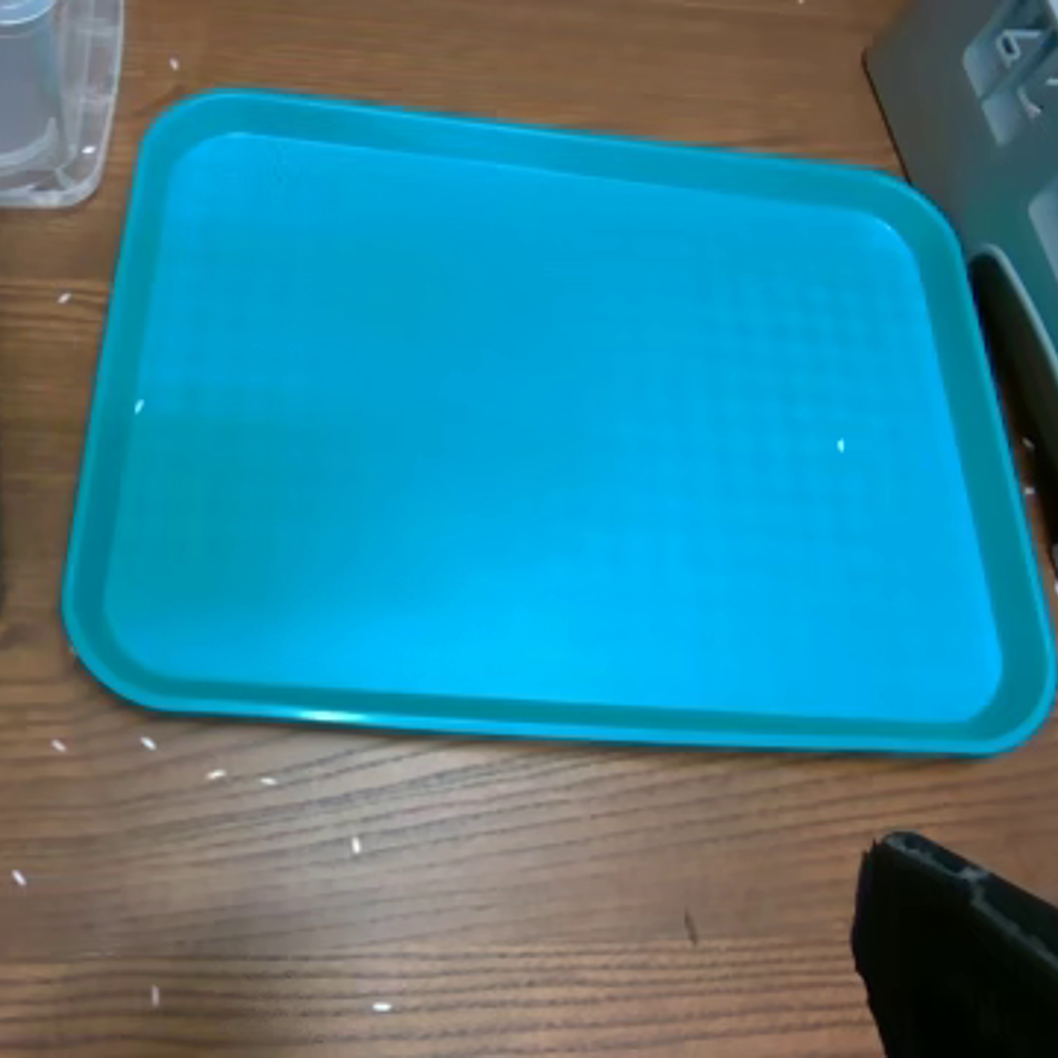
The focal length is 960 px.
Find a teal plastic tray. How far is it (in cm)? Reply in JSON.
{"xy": [551, 474], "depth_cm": 41.7}
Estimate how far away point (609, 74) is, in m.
0.516
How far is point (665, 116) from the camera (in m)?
0.511
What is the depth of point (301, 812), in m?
0.355
